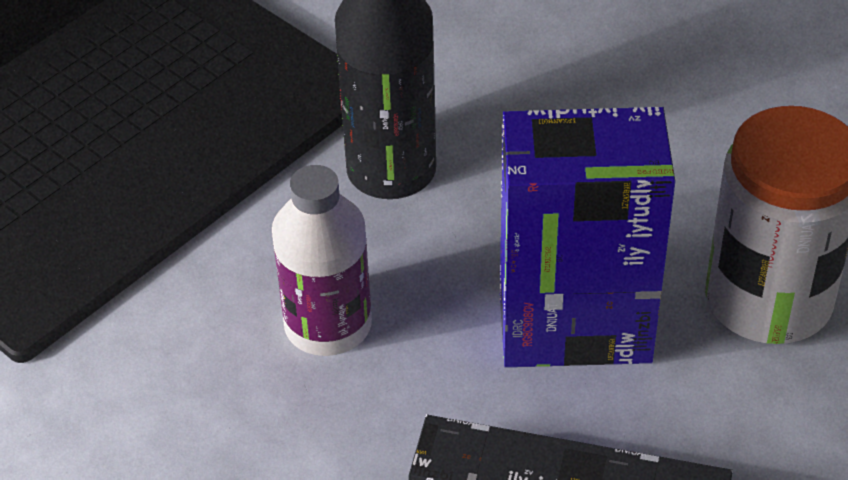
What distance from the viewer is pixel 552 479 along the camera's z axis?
104.8 cm

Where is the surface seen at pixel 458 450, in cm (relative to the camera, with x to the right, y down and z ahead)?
(2.1, 12.8, 106.4)

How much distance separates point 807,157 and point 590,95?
0.912 feet

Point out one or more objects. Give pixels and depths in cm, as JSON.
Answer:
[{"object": "jar", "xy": [780, 225], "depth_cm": 106.7}]

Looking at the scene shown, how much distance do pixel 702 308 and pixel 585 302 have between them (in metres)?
0.118

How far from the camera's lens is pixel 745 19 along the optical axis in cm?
137.2

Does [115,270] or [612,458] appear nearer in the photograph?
[612,458]

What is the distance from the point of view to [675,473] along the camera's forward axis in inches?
41.31

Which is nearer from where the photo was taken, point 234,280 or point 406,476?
point 406,476

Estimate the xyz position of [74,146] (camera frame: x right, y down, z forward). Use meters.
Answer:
(-0.255, -0.068, 1.276)

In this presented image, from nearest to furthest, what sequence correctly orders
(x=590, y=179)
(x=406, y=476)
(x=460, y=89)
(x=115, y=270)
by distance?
1. (x=590, y=179)
2. (x=406, y=476)
3. (x=115, y=270)
4. (x=460, y=89)

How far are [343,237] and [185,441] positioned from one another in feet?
0.550

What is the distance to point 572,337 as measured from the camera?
112.7 centimetres

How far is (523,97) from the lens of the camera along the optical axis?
1.319 meters

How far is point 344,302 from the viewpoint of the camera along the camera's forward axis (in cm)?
112.4

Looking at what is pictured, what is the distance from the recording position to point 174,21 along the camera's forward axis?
4.480ft

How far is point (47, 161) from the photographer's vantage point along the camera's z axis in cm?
126.7

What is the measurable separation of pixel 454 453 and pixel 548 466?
5.8 cm
